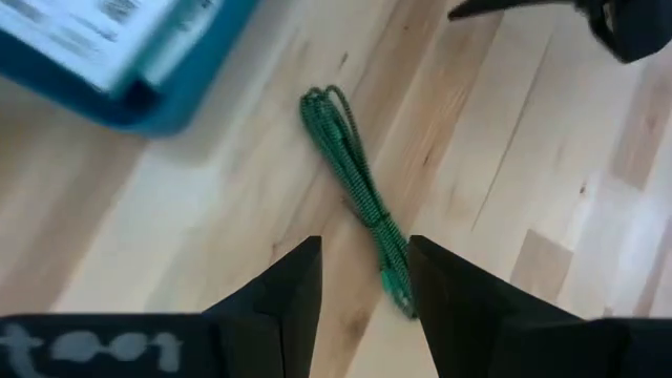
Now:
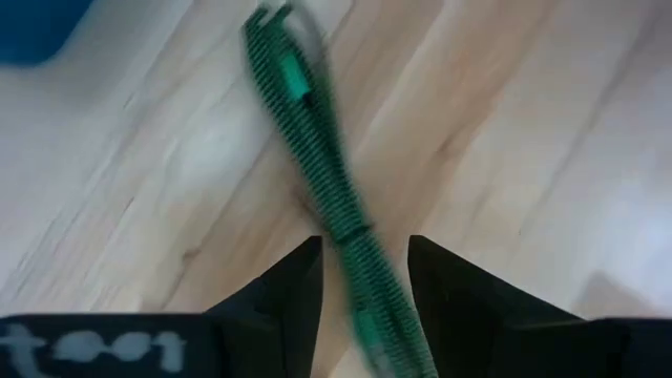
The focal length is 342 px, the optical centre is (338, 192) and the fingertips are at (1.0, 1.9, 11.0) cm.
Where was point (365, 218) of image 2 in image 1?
[385, 209]
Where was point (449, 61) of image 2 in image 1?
[425, 102]
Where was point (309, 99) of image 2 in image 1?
[345, 139]
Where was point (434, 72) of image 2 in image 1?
[416, 111]
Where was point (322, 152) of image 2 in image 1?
[354, 169]
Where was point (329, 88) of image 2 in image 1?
[353, 130]
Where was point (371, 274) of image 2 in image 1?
[390, 245]
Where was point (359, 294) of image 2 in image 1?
[384, 258]
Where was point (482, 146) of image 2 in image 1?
[450, 155]
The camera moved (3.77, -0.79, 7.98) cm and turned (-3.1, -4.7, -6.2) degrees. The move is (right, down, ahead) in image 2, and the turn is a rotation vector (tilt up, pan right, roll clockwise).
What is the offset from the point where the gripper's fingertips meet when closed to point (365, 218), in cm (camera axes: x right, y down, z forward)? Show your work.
Match in image 1: (385, 209)
Lens distortion: small
Without the rotation = (385, 209) rotated by (3.1, 4.7, 6.2) degrees = (413, 197)
Parallax in x = 413 - 365 = 48 px
Pixels from centre = 413 - 338 = 75 px
Depth = (focal length * move right - pixels from centre * move ahead) / parallax = (342 * 3.77 - 75 * 7.98) / 48 = (1289.34 - 598.5) / 48 = 690.84 / 48 = 14.4 cm
Right of the camera = (x - centre x) * depth / focal length = (365 - 338) * 14.4 / 342 = 1.1 cm
Down from the camera = (y - centre y) * depth / focal length = (218 - 192) * 14.4 / 342 = 1.1 cm
From the fingertips = (right, down, depth) - fingertips = (1.1, 1.1, 14.4) - (1.0, 1.9, 11.0) = (0.1, -0.8, 3.4) cm
If I closed now, would that point be between the fingertips? no
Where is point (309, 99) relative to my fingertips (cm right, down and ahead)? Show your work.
Match in image 1: (345, 139)
Lens distortion: small
Without the rotation = (345, 139) rotated by (3.1, 4.7, 6.2) degrees = (380, 122)
Parallax in x = 380 - 309 = 71 px
Pixels from centre = 380 - 338 = 42 px
Depth = (focal length * move right - pixels from centre * move ahead) / parallax = (342 * 3.77 - 42 * 7.98) / 71 = (1289.34 - 335.16) / 71 = 954.18 / 71 = 13.4 cm
Right of the camera = (x - centre x) * depth / focal length = (309 - 338) * 13.4 / 342 = -1.1 cm
Down from the camera = (y - centre y) * depth / focal length = (99 - 192) * 13.4 / 342 = -3.6 cm
From the fingertips = (right, down, depth) - fingertips = (-1.1, -3.6, 13.4) - (1.0, 1.9, 11.0) = (-2.1, -5.5, 2.4) cm
If I closed now, would that point be between the fingertips? no
